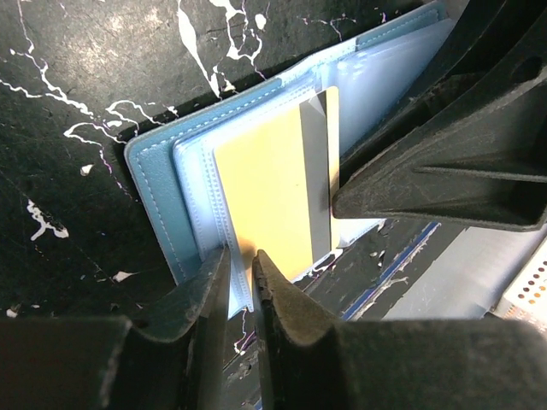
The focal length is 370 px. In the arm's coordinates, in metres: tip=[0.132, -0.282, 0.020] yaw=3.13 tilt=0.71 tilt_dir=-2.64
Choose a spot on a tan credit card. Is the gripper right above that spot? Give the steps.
Tan credit card: pixel (276, 162)
Spot straight below the gripper: (237, 252)
Offset right in the image ≈ 0.016 m
Offset up in the image ≈ 0.036 m
Image right, in the arm's axes = (cos(yaw), sin(yaw)) = (cos(3.13), sin(3.13)) = (-1.000, 0.012)
Image up, in the arm's axes = (-sin(yaw), cos(yaw)) = (-0.012, -1.000)
Move = offset right * image right + offset up * image up = 0.016 * (-1.000, 0.012) + 0.036 * (-0.012, -1.000) = (-0.016, -0.036) m
Goal = tip + move = (0.132, -0.282) + (-0.016, -0.036) = (0.116, -0.318) m
Distance to move = sqrt((-0.016)^2 + (-0.036)^2) = 0.039 m
Lined up (within 0.02 m)? 0.039 >= 0.02, so no
